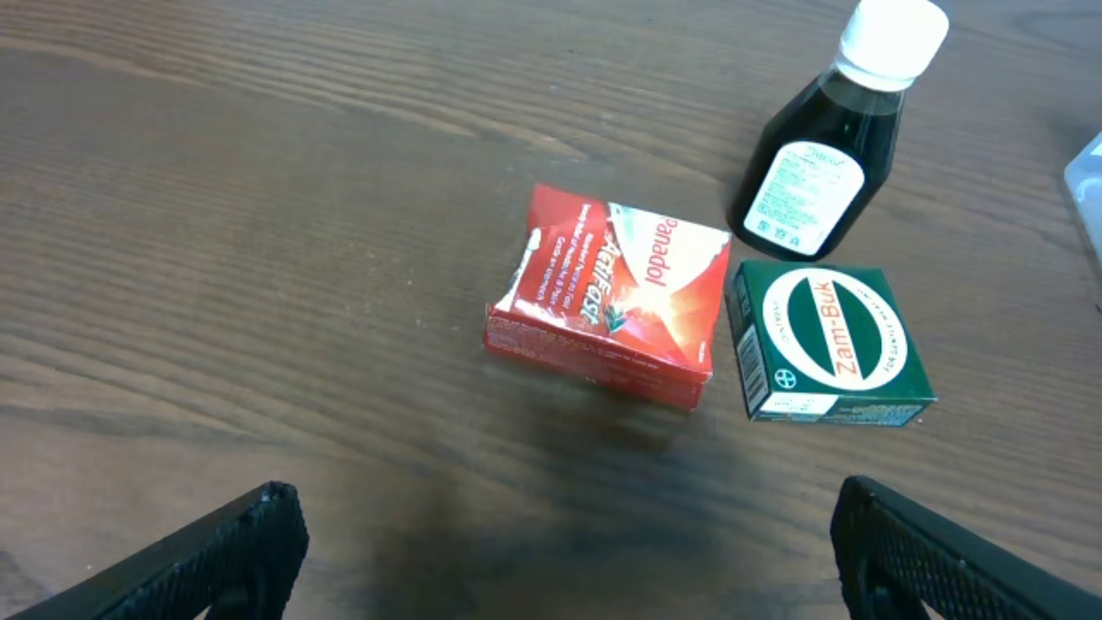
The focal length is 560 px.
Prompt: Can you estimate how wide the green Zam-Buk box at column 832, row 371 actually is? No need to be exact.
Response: 7 centimeters

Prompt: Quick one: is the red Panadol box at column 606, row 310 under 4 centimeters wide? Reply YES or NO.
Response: NO

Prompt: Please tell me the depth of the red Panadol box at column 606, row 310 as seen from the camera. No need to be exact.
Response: 21 centimeters

